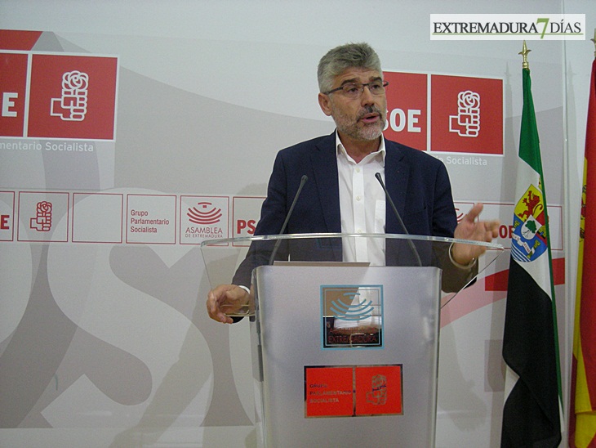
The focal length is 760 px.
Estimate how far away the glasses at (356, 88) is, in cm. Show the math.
Endpoints: (325, 92), (386, 87)
Real size ≈ 16.0 cm
Size in the image = √((386 - 325)² + (92 - 87)²) = 61 px
Distance from the camera = focal length · real size / size in the image = 760 · 16.0 / 61 = 199.3 cm
